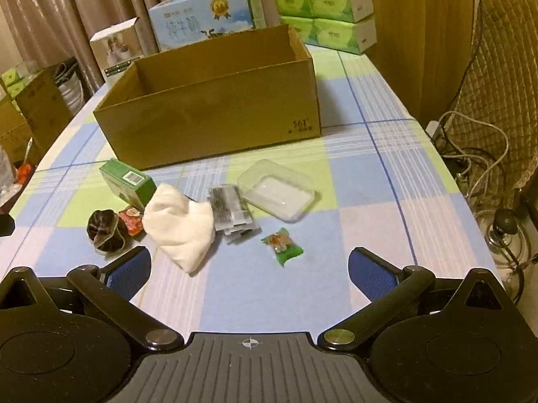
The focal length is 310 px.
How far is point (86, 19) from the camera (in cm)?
142.3
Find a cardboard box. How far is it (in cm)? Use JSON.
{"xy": [233, 93], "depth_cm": 40.7}
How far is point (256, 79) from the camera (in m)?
0.395
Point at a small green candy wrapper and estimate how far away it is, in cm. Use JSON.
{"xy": [285, 250], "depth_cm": 32.0}
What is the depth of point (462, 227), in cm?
28.4
